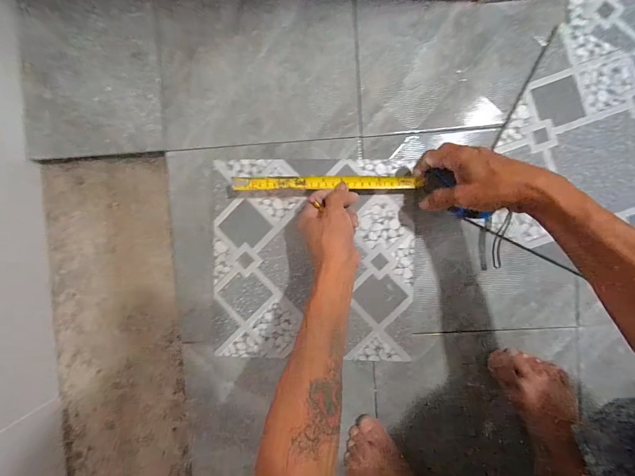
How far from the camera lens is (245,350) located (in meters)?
0.438

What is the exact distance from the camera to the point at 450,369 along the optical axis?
426mm

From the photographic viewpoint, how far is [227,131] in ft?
1.423

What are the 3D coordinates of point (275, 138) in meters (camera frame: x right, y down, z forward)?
(-0.063, -0.152, 0.432)

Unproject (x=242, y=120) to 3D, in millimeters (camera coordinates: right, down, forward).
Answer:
(-114, -180, 433)

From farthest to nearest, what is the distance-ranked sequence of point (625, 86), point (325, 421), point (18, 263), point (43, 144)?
point (18, 263)
point (43, 144)
point (625, 86)
point (325, 421)

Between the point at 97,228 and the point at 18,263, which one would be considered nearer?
the point at 97,228

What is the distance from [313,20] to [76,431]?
797mm

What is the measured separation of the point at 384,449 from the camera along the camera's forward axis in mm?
420

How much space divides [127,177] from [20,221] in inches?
11.77

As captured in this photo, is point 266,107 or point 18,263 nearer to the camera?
point 266,107

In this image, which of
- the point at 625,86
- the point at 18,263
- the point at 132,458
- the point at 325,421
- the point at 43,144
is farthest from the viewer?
the point at 18,263

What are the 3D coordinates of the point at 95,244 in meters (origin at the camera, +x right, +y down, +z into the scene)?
(-0.374, 0.010, 0.480)

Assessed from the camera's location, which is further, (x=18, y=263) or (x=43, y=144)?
(x=18, y=263)

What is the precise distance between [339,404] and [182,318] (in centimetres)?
30.9

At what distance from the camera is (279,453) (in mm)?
242

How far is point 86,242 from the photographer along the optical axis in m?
0.477

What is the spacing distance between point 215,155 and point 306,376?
13.31 inches

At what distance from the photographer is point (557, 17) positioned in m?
0.399

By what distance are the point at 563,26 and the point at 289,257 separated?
51.0cm

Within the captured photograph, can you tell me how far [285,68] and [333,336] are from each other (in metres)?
0.385

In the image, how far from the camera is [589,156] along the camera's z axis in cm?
40.1

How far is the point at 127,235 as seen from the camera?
0.483 m
